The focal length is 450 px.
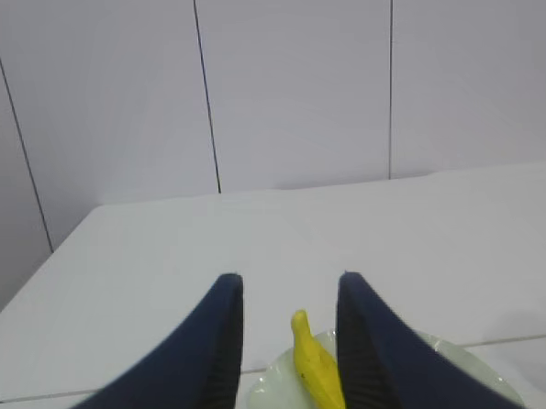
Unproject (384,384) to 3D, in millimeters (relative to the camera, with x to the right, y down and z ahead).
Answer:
(18, 29, 73)

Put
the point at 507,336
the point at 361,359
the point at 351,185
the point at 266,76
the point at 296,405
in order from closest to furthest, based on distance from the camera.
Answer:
the point at 361,359 → the point at 296,405 → the point at 507,336 → the point at 266,76 → the point at 351,185

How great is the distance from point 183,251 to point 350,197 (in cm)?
37.5

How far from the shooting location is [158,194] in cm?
105.4

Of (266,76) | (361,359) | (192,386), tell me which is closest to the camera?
(192,386)

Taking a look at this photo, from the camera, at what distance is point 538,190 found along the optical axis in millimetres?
902

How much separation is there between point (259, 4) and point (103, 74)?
1.164ft

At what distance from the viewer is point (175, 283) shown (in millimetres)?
686

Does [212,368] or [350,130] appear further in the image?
[350,130]

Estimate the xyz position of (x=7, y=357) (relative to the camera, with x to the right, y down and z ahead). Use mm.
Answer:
(-317, 182, 558)

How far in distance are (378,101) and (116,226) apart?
618 mm

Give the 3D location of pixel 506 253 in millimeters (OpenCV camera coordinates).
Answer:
(351, 74, 681)

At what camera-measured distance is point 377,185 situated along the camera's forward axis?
1019mm

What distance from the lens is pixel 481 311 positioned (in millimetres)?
555

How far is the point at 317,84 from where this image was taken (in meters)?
0.968

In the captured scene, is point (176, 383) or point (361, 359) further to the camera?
point (361, 359)

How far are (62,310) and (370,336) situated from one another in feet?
2.139

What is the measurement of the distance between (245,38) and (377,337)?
920mm

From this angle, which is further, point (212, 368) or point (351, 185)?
point (351, 185)

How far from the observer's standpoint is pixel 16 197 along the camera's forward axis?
103.6 cm

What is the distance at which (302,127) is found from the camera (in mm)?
1005

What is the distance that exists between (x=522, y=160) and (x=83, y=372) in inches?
39.63

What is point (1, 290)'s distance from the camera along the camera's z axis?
44.04 inches
